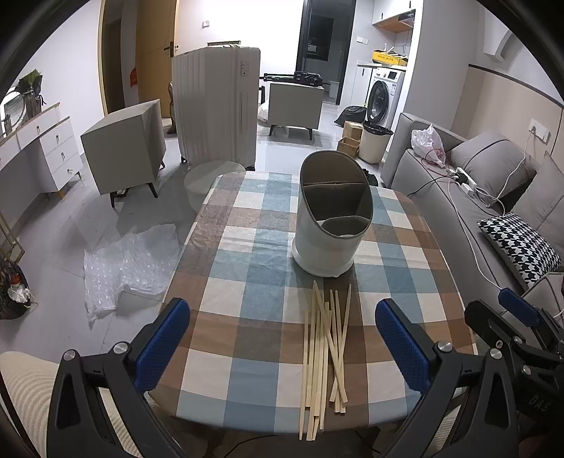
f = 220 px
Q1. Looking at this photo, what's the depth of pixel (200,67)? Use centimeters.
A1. approx. 64.5 centimeters

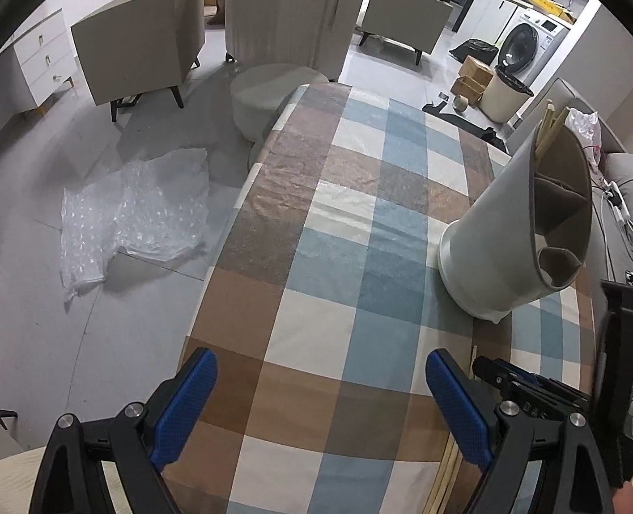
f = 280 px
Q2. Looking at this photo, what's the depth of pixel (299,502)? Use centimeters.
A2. approx. 15.2 centimeters

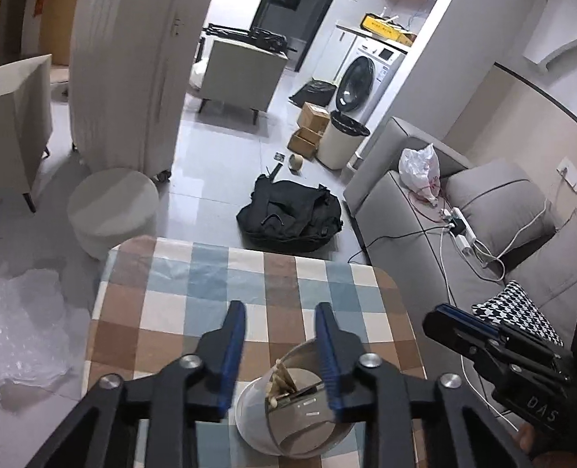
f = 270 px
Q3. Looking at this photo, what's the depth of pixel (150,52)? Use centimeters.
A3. approx. 52.7 centimeters

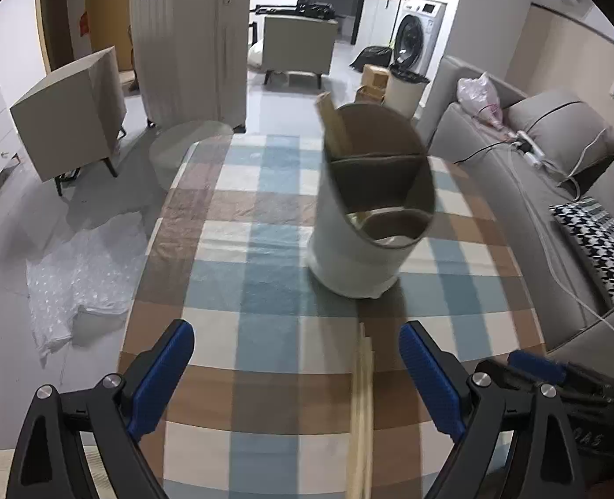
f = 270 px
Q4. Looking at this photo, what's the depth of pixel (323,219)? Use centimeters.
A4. approx. 24.2 centimeters

